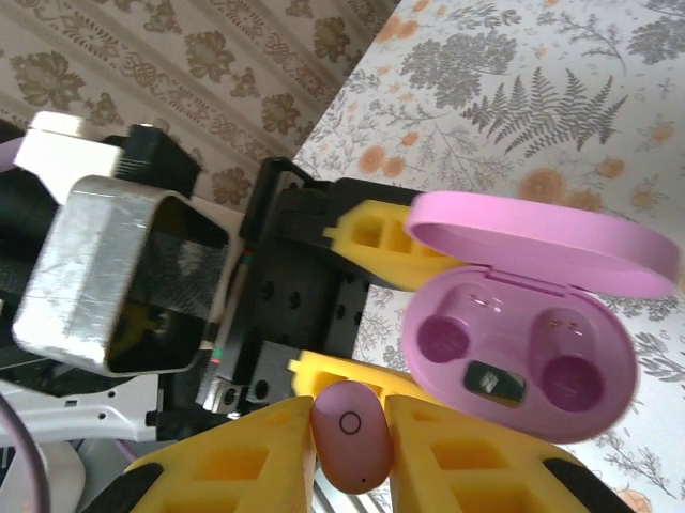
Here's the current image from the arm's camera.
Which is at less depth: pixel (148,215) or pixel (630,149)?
pixel (148,215)
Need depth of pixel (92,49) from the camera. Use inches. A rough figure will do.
19 inches
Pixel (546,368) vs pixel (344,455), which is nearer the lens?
pixel (344,455)
